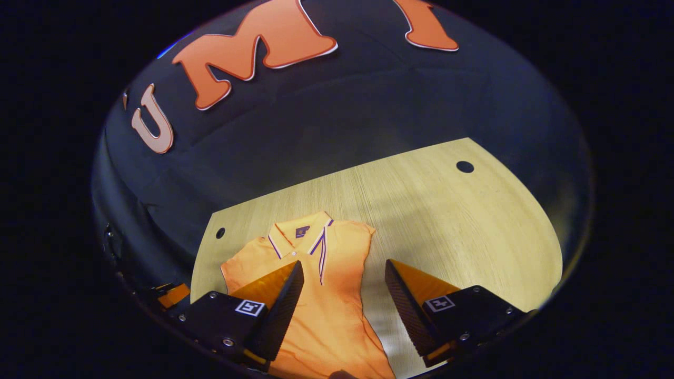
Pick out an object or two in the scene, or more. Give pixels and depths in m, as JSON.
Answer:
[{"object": "wall", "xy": [337, 116], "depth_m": 0.364}, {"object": "shirt", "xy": [321, 295], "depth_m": 0.260}, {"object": "table", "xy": [448, 221], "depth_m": 0.291}, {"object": "collar", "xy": [300, 234], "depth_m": 0.384}]

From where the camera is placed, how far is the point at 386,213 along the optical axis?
1.189 feet

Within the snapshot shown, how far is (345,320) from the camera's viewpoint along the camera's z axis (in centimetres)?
21.1

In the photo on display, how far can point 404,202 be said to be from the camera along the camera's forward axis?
367 millimetres

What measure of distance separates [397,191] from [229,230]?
552mm

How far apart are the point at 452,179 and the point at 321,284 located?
1.341ft

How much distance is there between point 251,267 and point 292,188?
0.999 ft

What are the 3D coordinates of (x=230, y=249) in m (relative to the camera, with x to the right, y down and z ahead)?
(-0.331, 0.195, 0.418)

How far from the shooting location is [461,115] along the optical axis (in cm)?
35.5

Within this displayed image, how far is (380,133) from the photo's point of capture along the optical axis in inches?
16.52

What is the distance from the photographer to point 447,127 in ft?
1.307

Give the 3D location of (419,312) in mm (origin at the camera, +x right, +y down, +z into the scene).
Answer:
(45, 73, 62)

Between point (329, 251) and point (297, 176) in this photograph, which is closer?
point (329, 251)

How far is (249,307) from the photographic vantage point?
0.204 ft

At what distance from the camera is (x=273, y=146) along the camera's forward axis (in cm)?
41.3

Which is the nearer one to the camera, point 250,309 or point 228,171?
point 250,309

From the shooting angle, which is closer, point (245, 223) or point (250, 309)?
point (250, 309)

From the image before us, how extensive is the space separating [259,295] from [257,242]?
0.360 meters
